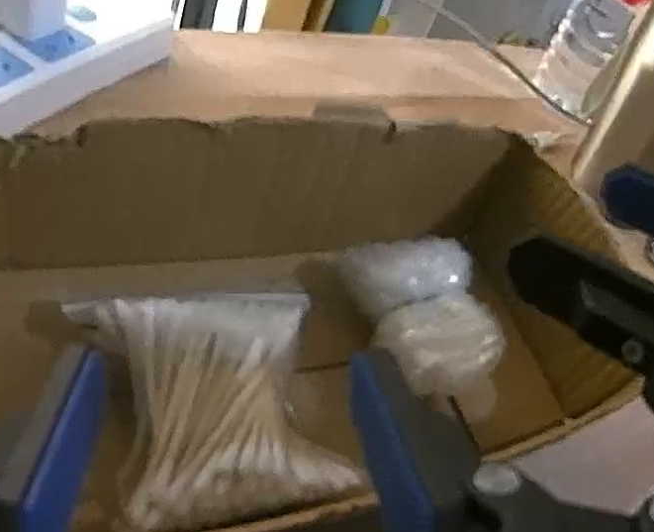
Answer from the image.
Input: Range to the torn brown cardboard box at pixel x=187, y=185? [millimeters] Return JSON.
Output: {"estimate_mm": 207}
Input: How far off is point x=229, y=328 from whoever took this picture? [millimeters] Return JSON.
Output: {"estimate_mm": 187}
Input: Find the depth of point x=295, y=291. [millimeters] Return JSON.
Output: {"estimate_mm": 247}
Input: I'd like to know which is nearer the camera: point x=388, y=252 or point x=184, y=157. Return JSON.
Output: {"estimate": "point x=184, y=157"}
